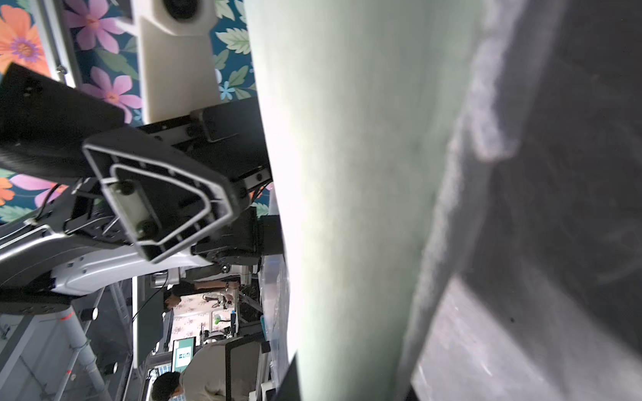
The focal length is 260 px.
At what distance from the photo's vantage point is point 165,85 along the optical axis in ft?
0.540

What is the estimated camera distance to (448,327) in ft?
0.500

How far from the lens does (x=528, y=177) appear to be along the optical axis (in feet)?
0.356

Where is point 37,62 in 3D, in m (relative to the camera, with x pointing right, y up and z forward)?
(-0.491, 0.224, 0.482)

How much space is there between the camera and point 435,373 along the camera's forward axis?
6.41 inches

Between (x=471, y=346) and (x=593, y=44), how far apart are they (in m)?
0.139

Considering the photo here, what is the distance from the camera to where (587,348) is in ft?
0.296

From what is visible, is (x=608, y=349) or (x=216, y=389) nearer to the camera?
(x=608, y=349)

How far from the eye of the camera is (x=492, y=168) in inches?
4.89

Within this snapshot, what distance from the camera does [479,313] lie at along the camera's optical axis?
0.433ft

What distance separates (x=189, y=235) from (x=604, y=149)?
0.188m

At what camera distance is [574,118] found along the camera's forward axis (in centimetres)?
9.2

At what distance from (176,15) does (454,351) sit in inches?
9.18

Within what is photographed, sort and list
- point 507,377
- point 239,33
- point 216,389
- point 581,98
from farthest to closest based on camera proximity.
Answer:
1. point 216,389
2. point 239,33
3. point 507,377
4. point 581,98

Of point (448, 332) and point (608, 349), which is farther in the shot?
point (448, 332)

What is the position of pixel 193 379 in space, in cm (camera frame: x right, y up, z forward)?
(-100.9, -133.5, 215.4)

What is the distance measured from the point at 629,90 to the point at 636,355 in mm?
82

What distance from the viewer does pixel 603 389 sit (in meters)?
0.086

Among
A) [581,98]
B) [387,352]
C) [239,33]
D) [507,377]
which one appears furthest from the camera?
[239,33]

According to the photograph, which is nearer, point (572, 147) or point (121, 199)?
point (572, 147)

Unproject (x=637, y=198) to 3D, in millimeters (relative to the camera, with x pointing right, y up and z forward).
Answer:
(104, 0, 77)

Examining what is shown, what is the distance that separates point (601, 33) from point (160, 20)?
0.191 metres

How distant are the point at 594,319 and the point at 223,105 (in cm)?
21.7
